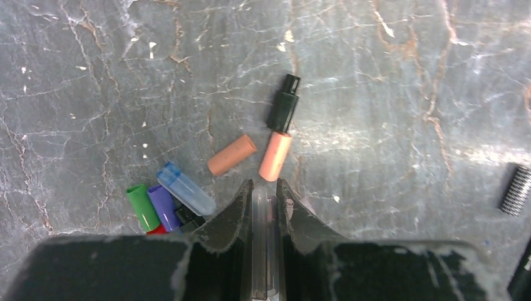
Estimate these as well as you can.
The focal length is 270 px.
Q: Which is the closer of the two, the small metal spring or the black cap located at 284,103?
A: The black cap.
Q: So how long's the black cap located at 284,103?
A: About 3.3 cm.
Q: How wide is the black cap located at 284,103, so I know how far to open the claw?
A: About 1.3 cm.
